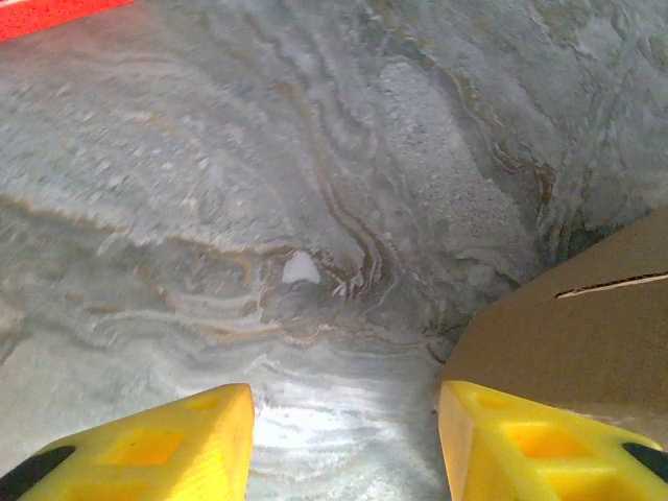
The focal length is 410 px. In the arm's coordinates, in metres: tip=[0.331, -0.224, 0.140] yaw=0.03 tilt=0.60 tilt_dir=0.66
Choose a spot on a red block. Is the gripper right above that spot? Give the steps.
Red block: at (45, 18)
Spot straight below the gripper: (222, 299)
Gap right in the picture ≈ -0.064 m
Gap up in the picture ≈ 0.114 m
Picture right, in the arm's axes = (cos(yaw), sin(yaw)) = (cos(0.03), sin(0.03)) = (1.000, 0.030)
Picture up, in the arm's axes = (-sin(yaw), cos(yaw)) = (-0.030, 1.000)
Move = gap right · picture right + gap up · picture up = -0.064 · (1.000, 0.030) + 0.114 · (-0.030, 1.000) = (-0.067, 0.112) m
New position = tip + move = (0.331, -0.224) + (-0.067, 0.112) = (0.264, -0.112) m
Distance to move = √((-0.067)² + 0.112²) = 0.131 m
Lined up (within 0.02 m)? 0.131 ≥ 0.02, so no
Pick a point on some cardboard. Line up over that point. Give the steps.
Cardboard: at (576, 341)
Spot straight below the gripper: (222, 299)
Gap right in the picture ≈ 0.121 m
Gap up in the picture ≈ -0.011 m
Picture right, in the arm's axes = (cos(yaw), sin(yaw)) = (cos(0.03), sin(0.03)) = (1.000, 0.030)
Picture up, in the arm's axes = (-sin(yaw), cos(yaw)) = (-0.030, 1.000)
Move = gap right · picture right + gap up · picture up = 0.121 · (1.000, 0.030) + (-0.011) · (-0.030, 1.000) = (0.121, -0.007) m
New position = tip + move = (0.331, -0.224) + (0.121, -0.007) = (0.452, -0.231) m
Distance to move = √(0.121² + (-0.007)²) = 0.121 m
Lined up to begin with (within 0.02 m)? 0.121 ≥ 0.02, so no
